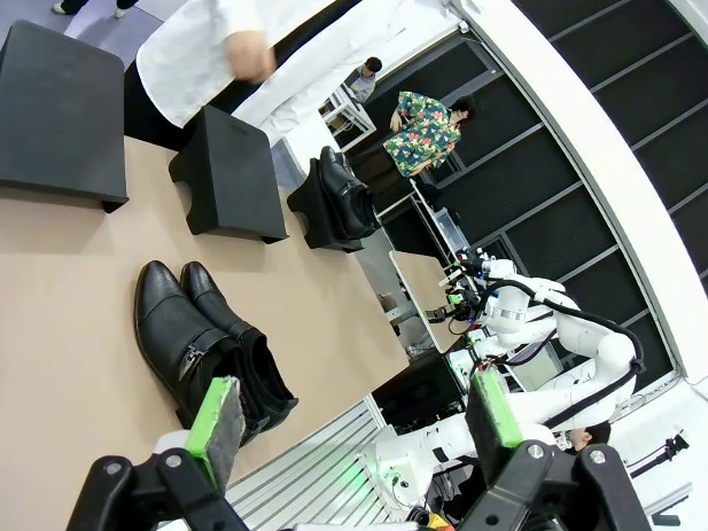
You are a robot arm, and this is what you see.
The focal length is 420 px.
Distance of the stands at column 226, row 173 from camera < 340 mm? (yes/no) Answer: No.
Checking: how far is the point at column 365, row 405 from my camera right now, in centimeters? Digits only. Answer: 113.2
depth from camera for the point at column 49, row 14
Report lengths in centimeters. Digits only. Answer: 169.0
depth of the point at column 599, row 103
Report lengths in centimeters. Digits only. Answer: 360.3
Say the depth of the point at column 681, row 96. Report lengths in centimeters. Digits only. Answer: 314.4
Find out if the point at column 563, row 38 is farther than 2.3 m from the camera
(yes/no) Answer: Yes.
